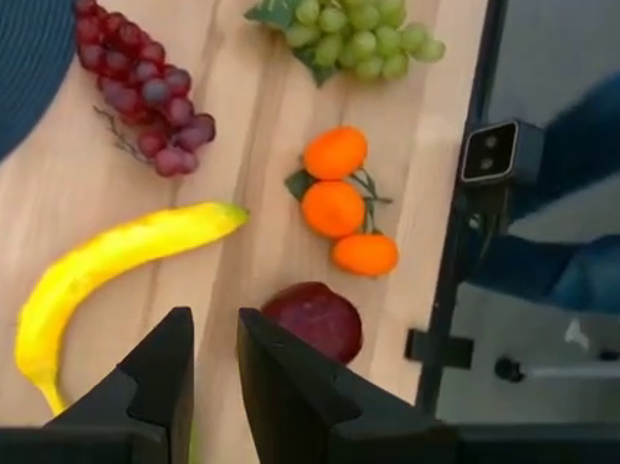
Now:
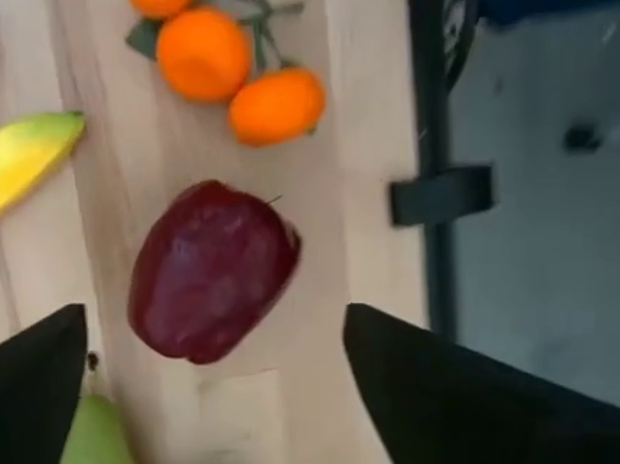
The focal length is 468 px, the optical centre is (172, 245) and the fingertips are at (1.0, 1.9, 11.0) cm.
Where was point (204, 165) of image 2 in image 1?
[304, 273]
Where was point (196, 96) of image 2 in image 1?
[320, 230]
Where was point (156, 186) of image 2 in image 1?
[270, 274]
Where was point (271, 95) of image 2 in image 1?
[366, 248]
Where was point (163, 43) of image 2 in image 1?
[312, 193]
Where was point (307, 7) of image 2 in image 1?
[393, 203]
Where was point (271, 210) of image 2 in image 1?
[357, 314]
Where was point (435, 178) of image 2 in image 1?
[438, 335]
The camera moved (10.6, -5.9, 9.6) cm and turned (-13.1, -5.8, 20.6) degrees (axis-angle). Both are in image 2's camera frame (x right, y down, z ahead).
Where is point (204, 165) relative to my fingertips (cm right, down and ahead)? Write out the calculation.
In image 1: (304, 273)
Lens distortion: small
Corrected for the turn = (304, 273) rotated by (13.1, 5.8, -20.6) degrees = (342, 106)
Disparity in x = 342 - 204 = 138 px
Pixels from centre = 342 - 172 = 170 px
Depth = (focal length * move right - pixels from centre * move ahead) / disparity = (468 * 10.6 - 170 * 9.6) / 138 = (4960.8 - 1632) / 138 = 3328.8 / 138 = 24.1 cm
Right of the camera = (x - centre x) * depth / focal length = (204 - 172) * 24.1 / 468 = 1.6 cm
Down from the camera = (y - centre y) * depth / focal length = (165 - 245) * 24.1 / 468 = -4.1 cm
Offset = (right, down, depth) - fingertips = (1.6, -4.1, 24.1) - (1.0, 1.9, 11.0) = (0.6, -6.0, 13.1) cm
Would closing now pinch that exact spot? no
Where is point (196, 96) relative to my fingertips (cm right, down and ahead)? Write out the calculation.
In image 1: (320, 230)
Lens distortion: small
Corrected for the turn = (320, 230) rotated by (13.1, 5.8, -20.6) degrees = (345, 54)
Disparity in x = 345 - 196 = 149 px
Pixels from centre = 345 - 172 = 173 px
Depth = (focal length * move right - pixels from centre * move ahead) / disparity = (468 * 10.6 - 173 * 9.6) / 149 = (4960.8 - 1660.8) / 149 = 3300 / 149 = 22.1 cm
Right of the camera = (x - centre x) * depth / focal length = (196 - 172) * 22.1 / 468 = 1.1 cm
Down from the camera = (y - centre y) * depth / focal length = (96 - 245) * 22.1 / 468 = -7.0 cm
Offset = (right, down, depth) - fingertips = (1.1, -7.0, 22.1) - (1.0, 1.9, 11.0) = (0.1, -8.9, 11.1) cm
Would closing now pinch that exact spot? no
